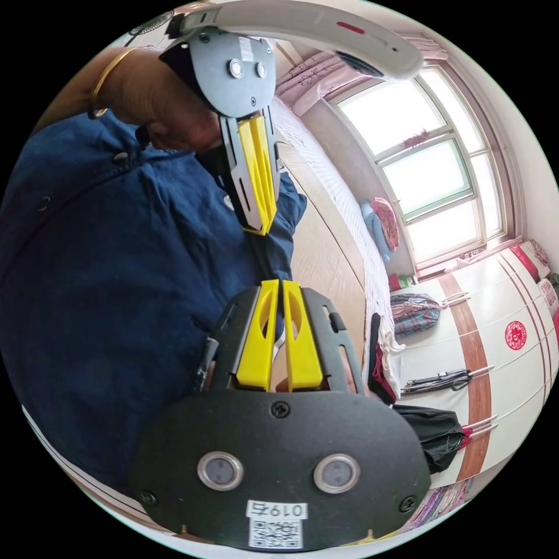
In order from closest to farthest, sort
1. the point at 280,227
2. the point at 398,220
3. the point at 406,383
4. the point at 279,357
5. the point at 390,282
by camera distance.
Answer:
the point at 279,357 < the point at 280,227 < the point at 406,383 < the point at 398,220 < the point at 390,282

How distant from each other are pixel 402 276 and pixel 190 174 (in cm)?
358.3

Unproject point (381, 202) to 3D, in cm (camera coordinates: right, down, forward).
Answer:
(130.4, -105.7, 175.1)

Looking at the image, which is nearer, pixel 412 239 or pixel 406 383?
pixel 406 383

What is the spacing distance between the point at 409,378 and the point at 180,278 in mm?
2408

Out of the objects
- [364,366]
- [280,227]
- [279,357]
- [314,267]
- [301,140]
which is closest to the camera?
[279,357]

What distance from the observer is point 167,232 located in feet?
0.542

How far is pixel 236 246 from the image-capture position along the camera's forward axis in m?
0.246

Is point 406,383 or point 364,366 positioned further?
point 406,383

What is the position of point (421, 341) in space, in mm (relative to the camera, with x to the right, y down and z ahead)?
(1917, 791, 1662)

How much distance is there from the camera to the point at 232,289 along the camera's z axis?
0.217m

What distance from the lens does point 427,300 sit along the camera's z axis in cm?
184.0

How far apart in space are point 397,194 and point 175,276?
10.746ft

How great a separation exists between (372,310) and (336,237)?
503 millimetres

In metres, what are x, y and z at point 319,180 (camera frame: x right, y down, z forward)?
(0.210, -0.563, 0.784)

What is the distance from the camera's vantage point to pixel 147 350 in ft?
0.390

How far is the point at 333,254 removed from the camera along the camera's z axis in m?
0.571

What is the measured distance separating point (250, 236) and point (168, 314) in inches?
7.14

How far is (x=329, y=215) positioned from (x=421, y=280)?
305.8 centimetres

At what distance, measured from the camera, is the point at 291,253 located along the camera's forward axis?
327 mm

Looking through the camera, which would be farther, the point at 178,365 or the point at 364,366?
the point at 364,366

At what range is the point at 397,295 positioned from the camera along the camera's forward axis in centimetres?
230.2

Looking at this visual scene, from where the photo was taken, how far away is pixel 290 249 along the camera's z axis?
327mm
